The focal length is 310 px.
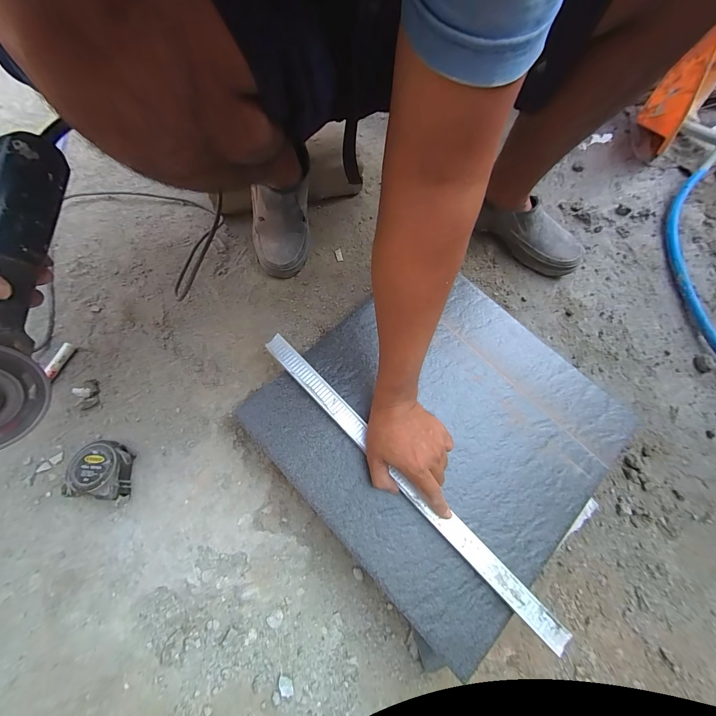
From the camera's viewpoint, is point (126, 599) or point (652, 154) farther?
point (652, 154)

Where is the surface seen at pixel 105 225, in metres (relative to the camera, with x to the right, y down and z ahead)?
(-0.490, -0.257, 0.601)

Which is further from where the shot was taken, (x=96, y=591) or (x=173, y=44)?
(x=96, y=591)

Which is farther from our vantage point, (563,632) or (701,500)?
(701,500)

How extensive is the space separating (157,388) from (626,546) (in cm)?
76.4

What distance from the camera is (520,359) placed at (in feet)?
1.519

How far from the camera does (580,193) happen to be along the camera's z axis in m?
0.699

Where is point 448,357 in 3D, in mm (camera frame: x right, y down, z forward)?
(132, -1, 455)

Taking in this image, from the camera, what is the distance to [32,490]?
42.0 cm

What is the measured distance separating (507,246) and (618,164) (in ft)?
1.384

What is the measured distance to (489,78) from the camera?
176 mm

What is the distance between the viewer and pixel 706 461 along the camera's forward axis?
529 millimetres

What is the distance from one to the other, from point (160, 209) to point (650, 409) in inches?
39.47

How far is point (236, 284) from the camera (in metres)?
0.573

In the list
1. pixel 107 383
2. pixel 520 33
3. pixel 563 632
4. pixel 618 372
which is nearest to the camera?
pixel 520 33

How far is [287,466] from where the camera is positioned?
1.295 ft

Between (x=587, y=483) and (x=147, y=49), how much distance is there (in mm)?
579

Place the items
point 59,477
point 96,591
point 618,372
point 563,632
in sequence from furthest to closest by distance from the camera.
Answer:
point 618,372 → point 59,477 → point 96,591 → point 563,632

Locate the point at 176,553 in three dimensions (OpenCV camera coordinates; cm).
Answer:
(-23.4, 25.1, 39.7)

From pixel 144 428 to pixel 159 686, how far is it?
30.4cm

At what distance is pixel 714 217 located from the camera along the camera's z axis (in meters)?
0.680

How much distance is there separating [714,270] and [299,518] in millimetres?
938

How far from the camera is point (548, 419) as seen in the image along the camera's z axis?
0.431m
